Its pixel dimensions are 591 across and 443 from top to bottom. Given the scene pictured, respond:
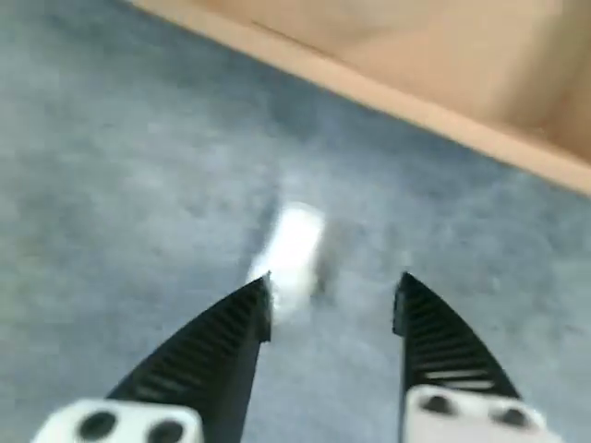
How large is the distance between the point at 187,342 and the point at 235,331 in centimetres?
1.2

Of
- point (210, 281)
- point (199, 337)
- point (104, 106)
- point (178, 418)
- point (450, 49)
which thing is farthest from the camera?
point (210, 281)

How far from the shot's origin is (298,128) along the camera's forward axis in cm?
14.2

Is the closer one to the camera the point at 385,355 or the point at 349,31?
the point at 349,31

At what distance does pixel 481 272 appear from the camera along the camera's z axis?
0.500ft

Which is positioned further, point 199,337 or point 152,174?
point 152,174

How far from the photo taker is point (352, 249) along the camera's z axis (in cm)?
15.6

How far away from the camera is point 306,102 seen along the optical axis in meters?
0.138

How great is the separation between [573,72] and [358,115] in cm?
6.4

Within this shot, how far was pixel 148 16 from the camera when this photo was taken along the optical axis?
134 millimetres

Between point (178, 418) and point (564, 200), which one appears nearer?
point (178, 418)

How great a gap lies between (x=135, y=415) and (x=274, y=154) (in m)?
0.094

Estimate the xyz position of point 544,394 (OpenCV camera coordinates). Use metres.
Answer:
(0.100, 0.070, 0.168)

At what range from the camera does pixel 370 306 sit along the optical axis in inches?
6.46

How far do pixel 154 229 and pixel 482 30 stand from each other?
5.16 inches

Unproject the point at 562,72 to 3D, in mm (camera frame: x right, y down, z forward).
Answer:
(79, -44, 124)

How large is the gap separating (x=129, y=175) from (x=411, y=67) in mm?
105

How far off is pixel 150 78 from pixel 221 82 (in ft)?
0.081

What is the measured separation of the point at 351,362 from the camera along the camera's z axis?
0.574ft

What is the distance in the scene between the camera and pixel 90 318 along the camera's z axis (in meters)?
0.185

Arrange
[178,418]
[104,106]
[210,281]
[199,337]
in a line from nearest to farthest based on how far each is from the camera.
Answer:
[178,418] → [199,337] → [104,106] → [210,281]

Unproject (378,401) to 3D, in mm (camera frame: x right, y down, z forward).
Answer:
(36, 78, 180)

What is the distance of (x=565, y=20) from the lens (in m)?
0.119
